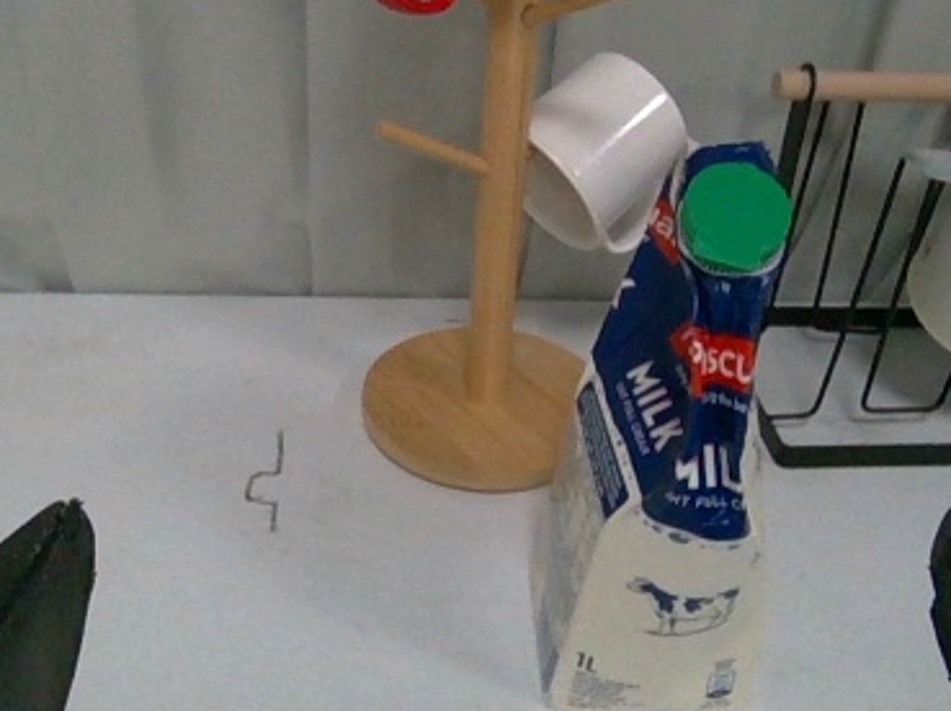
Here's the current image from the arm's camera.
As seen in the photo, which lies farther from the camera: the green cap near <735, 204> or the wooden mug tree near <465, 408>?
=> The wooden mug tree sits farther back.
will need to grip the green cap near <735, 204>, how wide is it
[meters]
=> Best guess: 0.030 meters.
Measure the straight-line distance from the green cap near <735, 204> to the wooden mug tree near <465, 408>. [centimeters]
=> Somewhere around 24.6 centimeters.
